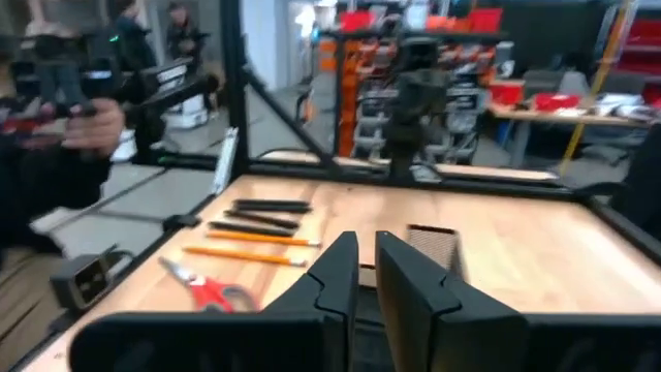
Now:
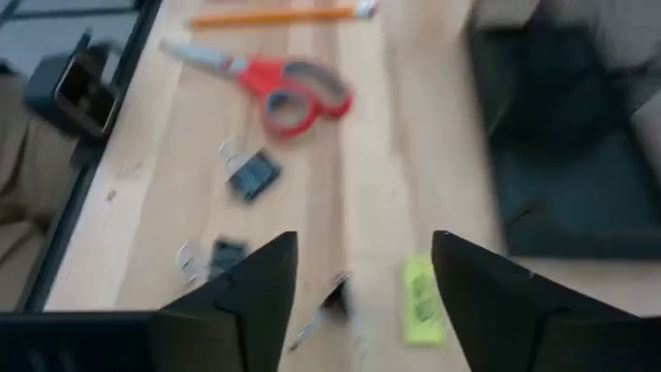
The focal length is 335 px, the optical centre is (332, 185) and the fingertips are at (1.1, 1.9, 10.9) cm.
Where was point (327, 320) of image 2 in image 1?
out of view
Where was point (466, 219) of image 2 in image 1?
out of view
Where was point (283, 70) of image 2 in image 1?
[223, 291]
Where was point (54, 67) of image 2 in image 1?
[82, 261]
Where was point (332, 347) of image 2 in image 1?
out of view
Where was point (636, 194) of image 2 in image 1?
out of view
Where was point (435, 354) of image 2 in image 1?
out of view
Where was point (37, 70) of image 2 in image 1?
[72, 261]
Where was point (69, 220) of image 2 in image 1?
[14, 369]
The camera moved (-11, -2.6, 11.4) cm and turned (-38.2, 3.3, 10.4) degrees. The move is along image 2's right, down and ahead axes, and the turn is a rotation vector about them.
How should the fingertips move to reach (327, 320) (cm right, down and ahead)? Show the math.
Match in image 1: out of view, so can't triangulate
Estimated depth ~ 18.9 cm
Right of the camera = (x - centre x) * depth / focal length = (327 - 332) * 18.9 / 335 = -0.3 cm
Down from the camera = (y - centre y) * depth / focal length = (320 - 185) * 18.9 / 335 = 7.6 cm
From the fingertips = (right, down, depth) - fingertips = (-0.3, 7.6, 18.9) - (1.1, 1.9, 10.9) = (-1.4, 5.7, 8.0) cm
Between the fingers? no
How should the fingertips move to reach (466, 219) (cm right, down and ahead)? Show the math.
Match in image 1: out of view, so can't triangulate
Estimated depth ~ 21.2 cm
Right of the camera = (x - centre x) * depth / focal length = (466 - 332) * 21.2 / 335 = 8.5 cm
Down from the camera = (y - centre y) * depth / focal length = (219 - 185) * 21.2 / 335 = 2.2 cm
From the fingertips = (right, down, depth) - fingertips = (8.5, 2.2, 21.2) - (1.1, 1.9, 10.9) = (7.4, 0.3, 10.3) cm
Between the fingers? no
